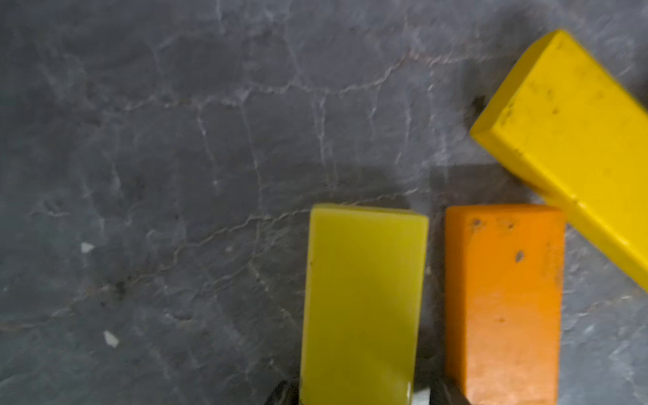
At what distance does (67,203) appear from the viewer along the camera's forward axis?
0.09 metres

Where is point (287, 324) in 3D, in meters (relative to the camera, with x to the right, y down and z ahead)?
(-0.010, 0.033, 0.095)

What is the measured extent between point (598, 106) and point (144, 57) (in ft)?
0.37

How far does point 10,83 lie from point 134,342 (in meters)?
0.07

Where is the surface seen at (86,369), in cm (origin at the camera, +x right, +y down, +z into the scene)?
(-6.4, 4.3, 9.7)

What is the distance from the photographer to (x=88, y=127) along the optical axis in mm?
92

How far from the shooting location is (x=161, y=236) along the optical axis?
0.307 ft

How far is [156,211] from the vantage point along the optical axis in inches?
3.66

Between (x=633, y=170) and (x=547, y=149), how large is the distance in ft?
0.08

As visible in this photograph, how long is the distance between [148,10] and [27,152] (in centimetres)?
4.5

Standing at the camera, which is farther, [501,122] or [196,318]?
[196,318]

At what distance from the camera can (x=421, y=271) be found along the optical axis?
0.07m

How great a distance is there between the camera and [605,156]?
74 mm

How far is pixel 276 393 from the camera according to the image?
0.08m

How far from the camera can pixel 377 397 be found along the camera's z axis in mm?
78

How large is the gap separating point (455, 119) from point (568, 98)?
27 millimetres

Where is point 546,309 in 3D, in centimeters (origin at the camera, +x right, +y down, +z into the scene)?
(5.9, 2.6, 7.8)

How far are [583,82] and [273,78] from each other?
77mm

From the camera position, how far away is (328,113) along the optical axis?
0.09 m
